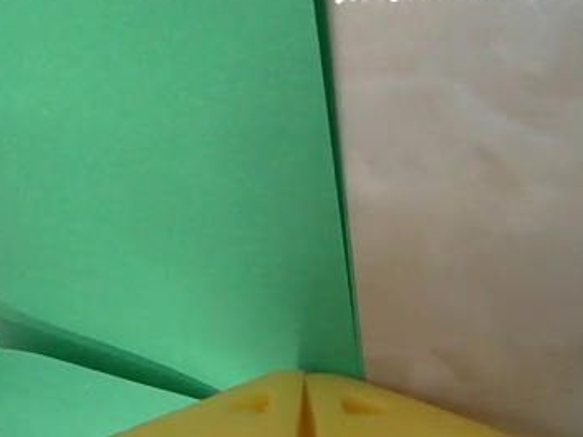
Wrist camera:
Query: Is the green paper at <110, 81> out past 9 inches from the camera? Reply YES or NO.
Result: NO
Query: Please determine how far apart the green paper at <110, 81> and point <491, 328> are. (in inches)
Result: 2.4
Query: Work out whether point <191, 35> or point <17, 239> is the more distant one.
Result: point <17, 239>
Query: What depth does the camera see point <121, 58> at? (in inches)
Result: 3.6
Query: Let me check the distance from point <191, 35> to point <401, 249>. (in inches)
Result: 1.5
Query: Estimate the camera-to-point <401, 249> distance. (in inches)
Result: 3.0
